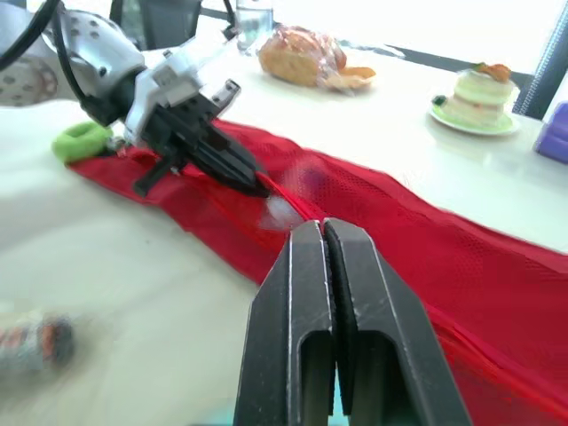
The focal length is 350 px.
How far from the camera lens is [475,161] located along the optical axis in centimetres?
41.7

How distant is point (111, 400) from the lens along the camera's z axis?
17.9 cm

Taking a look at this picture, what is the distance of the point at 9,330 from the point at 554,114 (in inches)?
22.23

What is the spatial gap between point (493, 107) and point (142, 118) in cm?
43.3

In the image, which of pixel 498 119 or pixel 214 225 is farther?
pixel 498 119

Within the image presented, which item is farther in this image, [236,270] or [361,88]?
[361,88]

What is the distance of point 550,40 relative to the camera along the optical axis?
62.9cm

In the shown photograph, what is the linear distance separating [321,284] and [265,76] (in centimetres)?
61.9

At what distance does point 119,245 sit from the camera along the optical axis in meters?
0.27

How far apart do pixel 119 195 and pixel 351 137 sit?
28.1 centimetres

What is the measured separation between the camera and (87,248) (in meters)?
0.27

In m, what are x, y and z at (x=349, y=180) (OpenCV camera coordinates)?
(0.059, -0.028, 0.319)

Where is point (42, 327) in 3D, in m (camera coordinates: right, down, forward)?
(-0.133, 0.064, 0.188)

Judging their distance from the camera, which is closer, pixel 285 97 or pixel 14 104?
pixel 14 104

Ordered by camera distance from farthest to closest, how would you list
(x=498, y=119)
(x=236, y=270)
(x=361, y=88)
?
1. (x=361, y=88)
2. (x=498, y=119)
3. (x=236, y=270)

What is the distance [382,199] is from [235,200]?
5.06 inches

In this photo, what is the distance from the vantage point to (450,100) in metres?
0.49

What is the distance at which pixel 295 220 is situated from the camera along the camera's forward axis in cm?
27.7

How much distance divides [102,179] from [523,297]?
0.36 meters

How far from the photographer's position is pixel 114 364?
7.64 inches

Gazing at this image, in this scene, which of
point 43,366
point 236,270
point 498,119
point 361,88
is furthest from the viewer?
point 361,88

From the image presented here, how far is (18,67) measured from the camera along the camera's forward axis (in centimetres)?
25.3

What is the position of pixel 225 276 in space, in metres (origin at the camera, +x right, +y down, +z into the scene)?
(-0.042, 0.047, 0.249)
